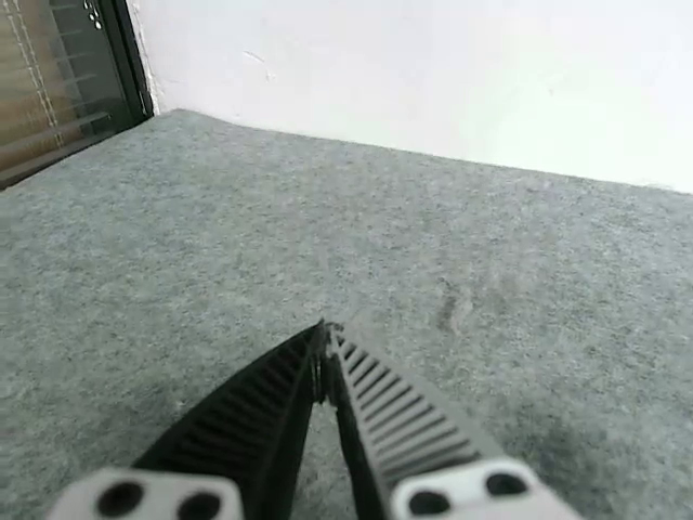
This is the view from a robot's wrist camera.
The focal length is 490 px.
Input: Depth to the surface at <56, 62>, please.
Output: Close to 50.1 centimeters.
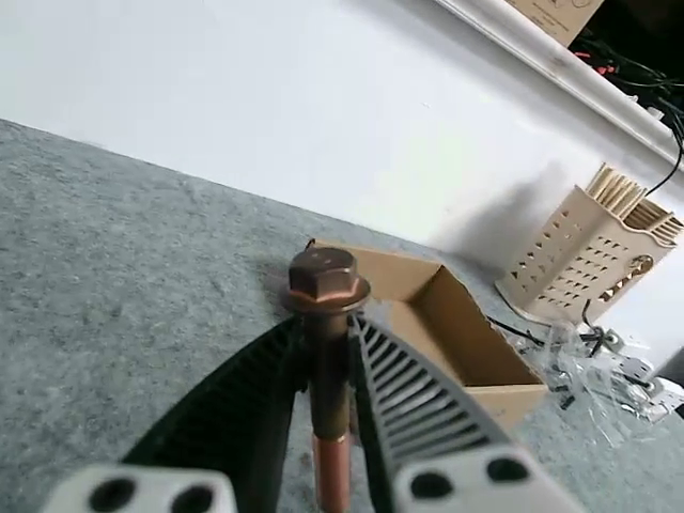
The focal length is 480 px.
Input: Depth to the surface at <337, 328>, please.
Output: Close to 11.8 centimeters.
